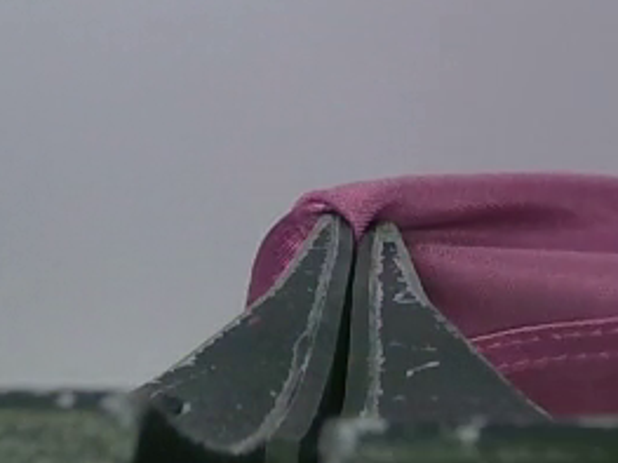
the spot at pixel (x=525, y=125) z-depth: 0.405 metres.
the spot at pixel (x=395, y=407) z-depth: 0.078 metres.
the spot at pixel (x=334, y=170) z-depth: 0.427 metres.
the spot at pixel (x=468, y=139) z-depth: 0.412 metres.
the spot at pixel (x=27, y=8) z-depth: 0.356 metres.
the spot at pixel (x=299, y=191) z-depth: 0.440 metres.
